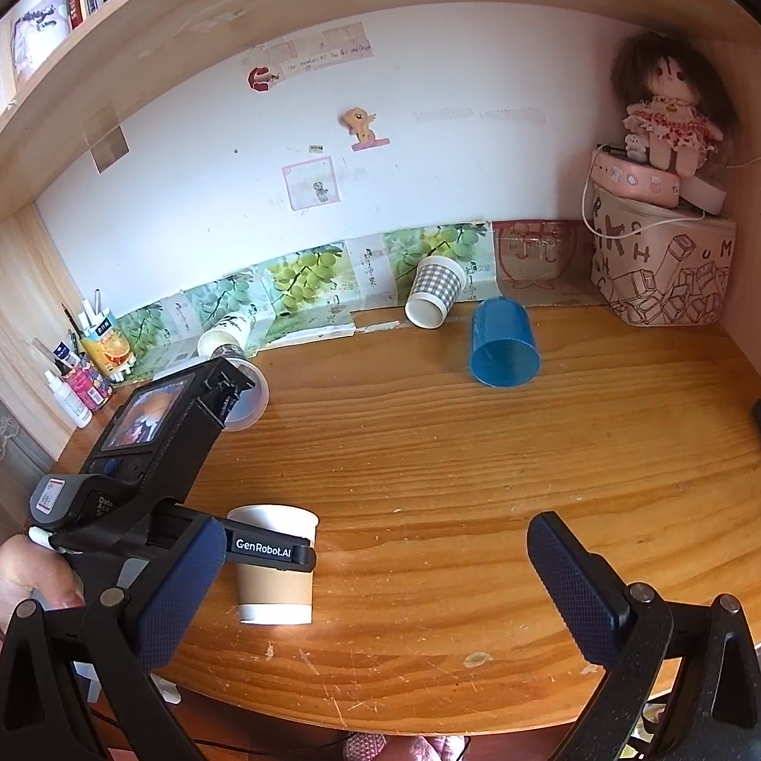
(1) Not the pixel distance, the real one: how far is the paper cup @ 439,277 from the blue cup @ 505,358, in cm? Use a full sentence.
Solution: In the real scene, the paper cup @ 439,277 and the blue cup @ 505,358 are separated by 14.0 centimetres, point to point.
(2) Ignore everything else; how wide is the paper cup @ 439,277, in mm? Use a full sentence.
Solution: The width across the paper cup @ 439,277 works out to 58 millimetres.
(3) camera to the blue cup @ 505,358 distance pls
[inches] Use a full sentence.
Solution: Looking through the camera, the blue cup @ 505,358 is about 15.2 inches away.
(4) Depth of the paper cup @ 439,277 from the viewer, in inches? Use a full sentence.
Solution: In this image, the depth of the paper cup @ 439,277 is roughly 17.4 inches.
